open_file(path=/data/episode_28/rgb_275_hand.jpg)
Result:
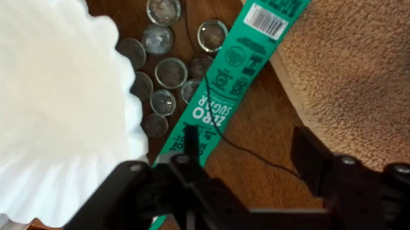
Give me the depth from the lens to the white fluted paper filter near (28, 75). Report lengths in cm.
19.6 centimeters
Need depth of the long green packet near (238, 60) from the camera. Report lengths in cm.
16.6 centimeters
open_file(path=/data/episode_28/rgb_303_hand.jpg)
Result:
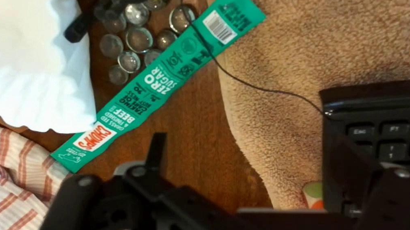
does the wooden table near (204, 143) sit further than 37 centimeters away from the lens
no
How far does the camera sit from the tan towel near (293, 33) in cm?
20.0 centimeters
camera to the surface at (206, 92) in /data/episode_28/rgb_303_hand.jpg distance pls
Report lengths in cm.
24.2 centimeters
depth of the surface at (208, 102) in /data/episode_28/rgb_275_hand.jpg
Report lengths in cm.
17.7 centimeters
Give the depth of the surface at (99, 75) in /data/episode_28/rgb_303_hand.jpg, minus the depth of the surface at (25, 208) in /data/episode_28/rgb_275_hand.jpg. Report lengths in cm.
7.8 centimeters
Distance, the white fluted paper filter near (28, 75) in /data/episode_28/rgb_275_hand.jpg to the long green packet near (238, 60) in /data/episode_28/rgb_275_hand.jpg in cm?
14.1 centimeters
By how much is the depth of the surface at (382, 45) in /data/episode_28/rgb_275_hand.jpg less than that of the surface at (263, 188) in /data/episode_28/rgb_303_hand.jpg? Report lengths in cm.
10.4 centimeters
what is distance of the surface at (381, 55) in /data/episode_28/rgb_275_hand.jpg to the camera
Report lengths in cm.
17.5 centimeters
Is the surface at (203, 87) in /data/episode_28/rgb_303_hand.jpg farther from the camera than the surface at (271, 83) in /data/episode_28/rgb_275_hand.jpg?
yes
